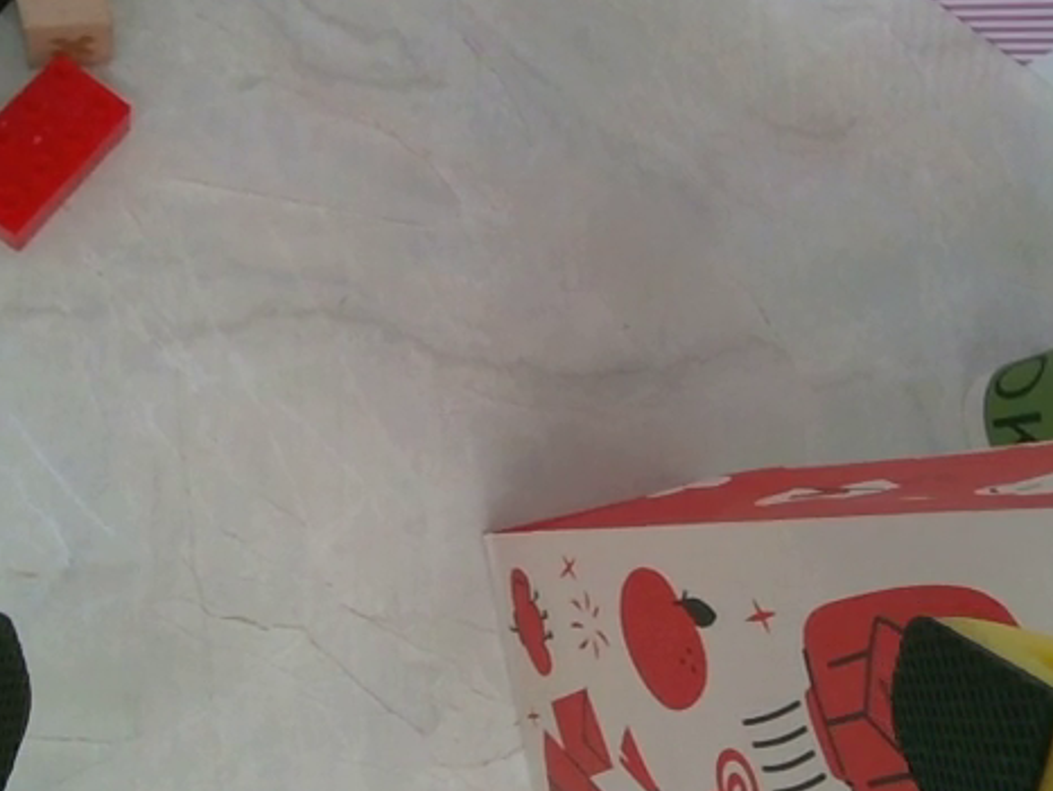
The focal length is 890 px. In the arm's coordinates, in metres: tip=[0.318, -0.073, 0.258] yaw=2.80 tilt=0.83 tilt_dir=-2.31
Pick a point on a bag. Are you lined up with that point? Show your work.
Bag: pixel (760, 667)
Going straight down, the gripper lands at: (184, 621)
Error right in the picture ~ 0.116 m
Error up in the picture ~ -0.011 m
Picture right, in the arm's axes = (cos(yaw), sin(yaw)) = (cos(2.80), sin(2.80)) = (-0.942, 0.335)
Picture up, in the arm's axes = (-sin(yaw), cos(yaw)) = (-0.335, -0.942)
Move = error right * picture right + error up * picture up = 0.116 * (-0.942, 0.335) + (-0.011) * (-0.335, -0.942) = (-0.106, 0.049) m
Target = tip + move = (0.318, -0.073) + (-0.106, 0.049) = (0.212, -0.024) m
Distance to move = sqrt((-0.106)**2 + 0.049**2) = 0.117 m
Lined up (within 0.02 m)? 0.117 >= 0.02, so no
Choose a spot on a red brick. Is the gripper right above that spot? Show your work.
Red brick: pixel (35, 150)
Going straight down, the gripper lands at: (184, 621)
Error right in the picture ~ -0.065 m
Error up in the picture ~ 0.155 m
Picture right, in the arm's axes = (cos(yaw), sin(yaw)) = (cos(2.80), sin(2.80)) = (-0.942, 0.335)
Picture up, in the arm's axes = (-sin(yaw), cos(yaw)) = (-0.335, -0.942)
Move = error right * picture right + error up * picture up = -0.065 * (-0.942, 0.335) + 0.155 * (-0.335, -0.942) = (0.009, -0.168) m
Target = tip + move = (0.318, -0.073) + (0.009, -0.168) = (0.327, -0.241) m
Distance to move = sqrt(0.009**2 + (-0.168)**2) = 0.168 m
Lined up (within 0.02 m)? 0.168 >= 0.02, so no
